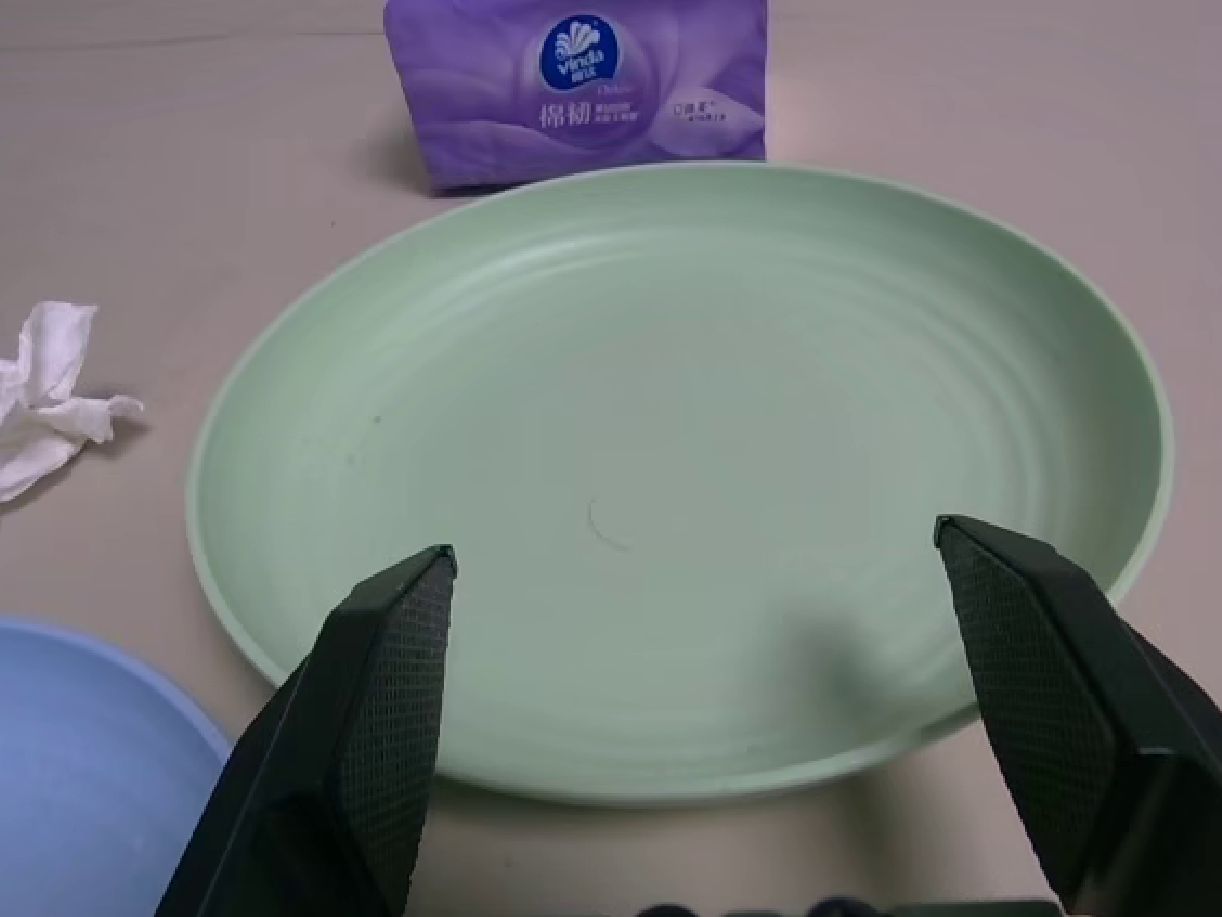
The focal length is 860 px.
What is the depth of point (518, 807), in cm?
15.0
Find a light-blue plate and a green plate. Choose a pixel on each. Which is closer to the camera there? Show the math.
Light-blue plate: at (48, 805), depth ≈ 14.7 cm
Green plate: at (687, 465), depth ≈ 20.4 cm
Compare the depths: 14.7 < 20.4
Answer: light-blue plate
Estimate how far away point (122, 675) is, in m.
0.148
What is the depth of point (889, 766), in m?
0.155
